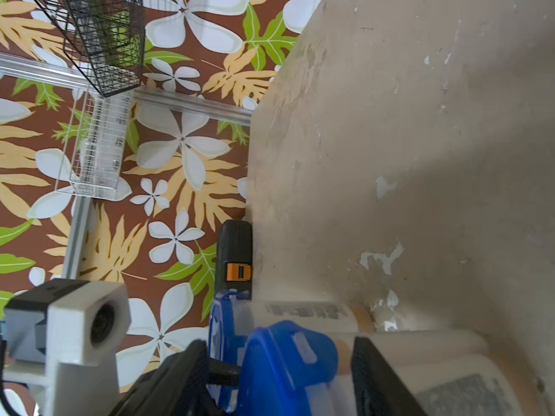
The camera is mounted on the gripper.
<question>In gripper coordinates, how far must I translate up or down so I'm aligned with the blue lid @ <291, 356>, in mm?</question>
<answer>The gripper should go 28 millimetres down.</answer>
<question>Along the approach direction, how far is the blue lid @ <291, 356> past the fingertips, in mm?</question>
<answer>Close to 19 millimetres.</answer>
